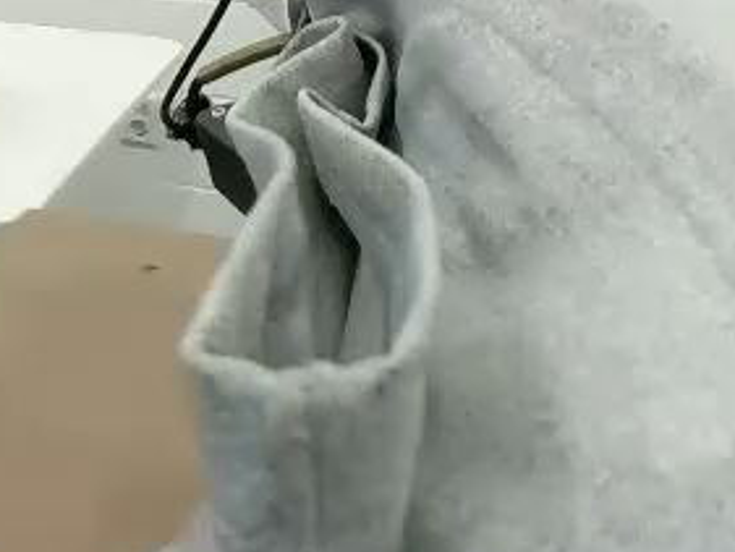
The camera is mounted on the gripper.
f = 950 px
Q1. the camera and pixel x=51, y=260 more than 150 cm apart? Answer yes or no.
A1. no

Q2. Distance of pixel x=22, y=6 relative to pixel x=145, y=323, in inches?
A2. about 48.8 in

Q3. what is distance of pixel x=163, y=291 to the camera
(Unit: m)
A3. about 0.729 m

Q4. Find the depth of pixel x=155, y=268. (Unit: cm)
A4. about 75.9 cm

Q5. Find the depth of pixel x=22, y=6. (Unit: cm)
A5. about 168.1 cm

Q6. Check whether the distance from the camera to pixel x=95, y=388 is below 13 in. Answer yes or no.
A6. no

